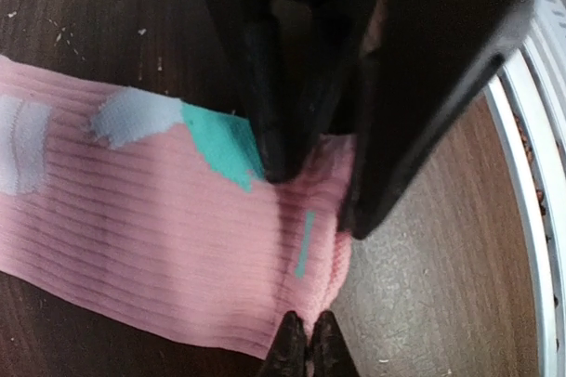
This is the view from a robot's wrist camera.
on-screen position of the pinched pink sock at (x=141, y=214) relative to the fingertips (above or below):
above
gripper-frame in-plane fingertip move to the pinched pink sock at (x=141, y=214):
left by 60 millimeters; up by 29 millimeters
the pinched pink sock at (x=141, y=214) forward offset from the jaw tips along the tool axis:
20 millimeters
